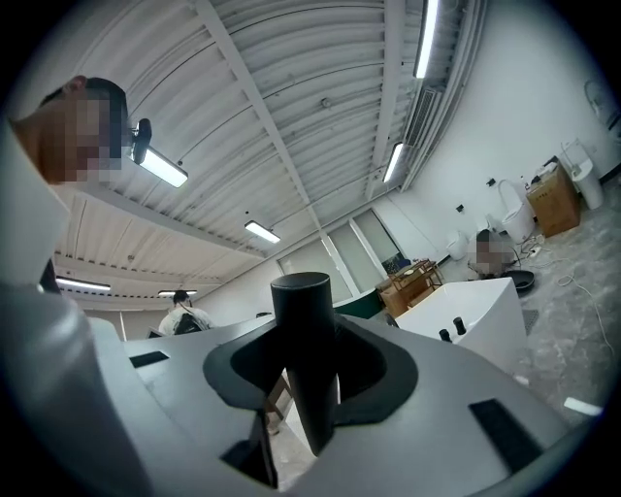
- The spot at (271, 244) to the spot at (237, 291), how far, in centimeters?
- The distance is about 218.9 cm.
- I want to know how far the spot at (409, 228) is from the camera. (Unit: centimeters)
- Approximately 397.4 cm.
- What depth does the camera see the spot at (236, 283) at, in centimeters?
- About 476.1 cm from the camera.
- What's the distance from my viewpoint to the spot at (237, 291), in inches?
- 184.5 in or so.
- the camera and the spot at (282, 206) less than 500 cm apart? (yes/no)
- yes
